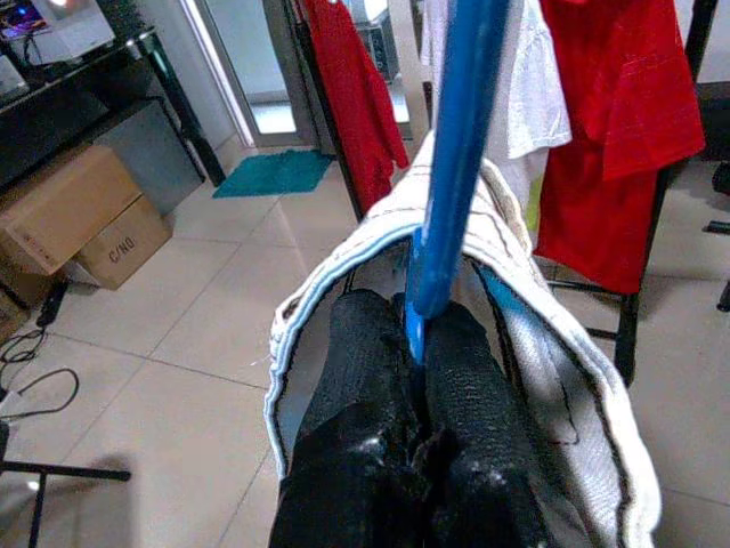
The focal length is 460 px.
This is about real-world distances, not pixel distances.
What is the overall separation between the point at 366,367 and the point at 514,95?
2.271 ft

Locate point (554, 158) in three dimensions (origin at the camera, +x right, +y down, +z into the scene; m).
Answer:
(0.330, -0.184, 0.796)

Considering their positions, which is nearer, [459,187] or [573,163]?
[459,187]

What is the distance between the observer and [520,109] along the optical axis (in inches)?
26.68

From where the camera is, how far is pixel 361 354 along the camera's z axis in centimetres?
7.0

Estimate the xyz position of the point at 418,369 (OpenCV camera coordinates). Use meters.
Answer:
(0.008, 0.017, 0.073)

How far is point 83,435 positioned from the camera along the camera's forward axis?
1.183 metres

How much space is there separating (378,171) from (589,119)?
0.364 metres

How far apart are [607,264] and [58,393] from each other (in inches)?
57.84

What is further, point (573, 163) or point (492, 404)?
point (573, 163)

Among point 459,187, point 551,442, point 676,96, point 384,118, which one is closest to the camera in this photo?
point 459,187

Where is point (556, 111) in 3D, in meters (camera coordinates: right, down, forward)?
(0.279, -0.222, 0.669)

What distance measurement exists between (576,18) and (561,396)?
0.669m

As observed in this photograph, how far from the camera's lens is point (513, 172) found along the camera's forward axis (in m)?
0.764

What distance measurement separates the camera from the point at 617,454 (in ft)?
0.262

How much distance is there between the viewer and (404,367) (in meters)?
0.069

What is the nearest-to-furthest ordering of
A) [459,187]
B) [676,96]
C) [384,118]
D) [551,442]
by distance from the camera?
[459,187] < [551,442] < [676,96] < [384,118]

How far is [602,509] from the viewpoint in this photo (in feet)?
0.257

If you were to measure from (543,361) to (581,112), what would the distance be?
702 mm

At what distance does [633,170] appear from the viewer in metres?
0.651

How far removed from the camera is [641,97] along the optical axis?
601mm

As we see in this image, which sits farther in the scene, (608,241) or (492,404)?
(608,241)
